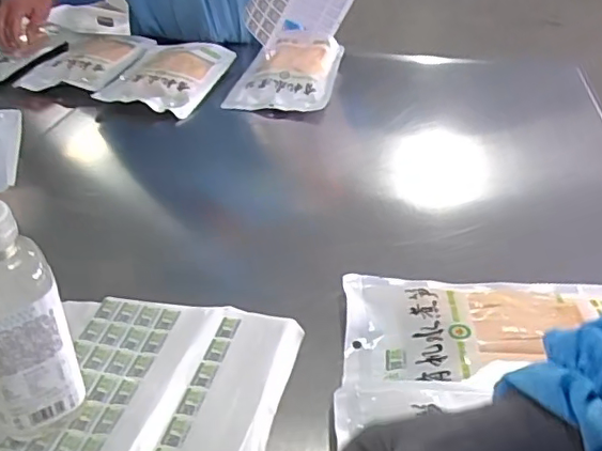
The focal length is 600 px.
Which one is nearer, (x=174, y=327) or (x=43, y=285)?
(x=43, y=285)

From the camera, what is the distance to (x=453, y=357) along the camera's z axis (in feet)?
1.580

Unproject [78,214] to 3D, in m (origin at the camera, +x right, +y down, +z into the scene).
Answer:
(-0.515, -0.026, 1.373)

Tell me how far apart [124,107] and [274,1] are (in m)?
0.288

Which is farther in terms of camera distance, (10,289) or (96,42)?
(96,42)

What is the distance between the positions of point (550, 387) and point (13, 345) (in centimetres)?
32.1

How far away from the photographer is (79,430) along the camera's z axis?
0.448 meters

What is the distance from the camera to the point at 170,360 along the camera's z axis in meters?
0.500

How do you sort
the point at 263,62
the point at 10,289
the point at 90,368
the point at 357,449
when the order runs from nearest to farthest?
the point at 357,449
the point at 10,289
the point at 90,368
the point at 263,62

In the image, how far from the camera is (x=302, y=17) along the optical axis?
1.074m

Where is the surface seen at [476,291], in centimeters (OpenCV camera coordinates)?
(16.0, 6.0, 55.3)

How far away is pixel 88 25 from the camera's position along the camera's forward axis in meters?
2.356

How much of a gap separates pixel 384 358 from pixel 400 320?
4.2 centimetres

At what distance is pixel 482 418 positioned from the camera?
0.286 metres

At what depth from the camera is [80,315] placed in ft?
1.787

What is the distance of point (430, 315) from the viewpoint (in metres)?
0.525

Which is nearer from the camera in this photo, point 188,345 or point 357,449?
point 357,449

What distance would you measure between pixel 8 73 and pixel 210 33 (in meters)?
0.374

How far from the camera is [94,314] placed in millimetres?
546

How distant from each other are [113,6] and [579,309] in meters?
2.256

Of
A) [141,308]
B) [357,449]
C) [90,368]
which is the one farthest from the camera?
[141,308]

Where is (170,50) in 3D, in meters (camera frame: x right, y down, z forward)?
(-0.230, -0.308, 1.052)

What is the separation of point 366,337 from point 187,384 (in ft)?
0.516
